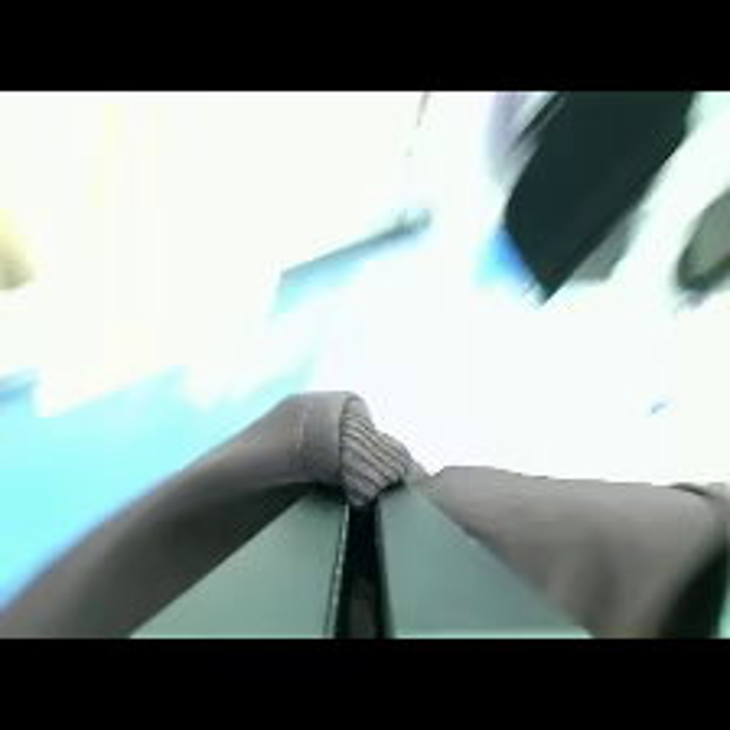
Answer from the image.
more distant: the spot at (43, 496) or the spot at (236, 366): the spot at (236, 366)
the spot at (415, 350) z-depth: 92.4 centimetres
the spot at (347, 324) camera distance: 95.5 centimetres
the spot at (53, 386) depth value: 87.0 centimetres
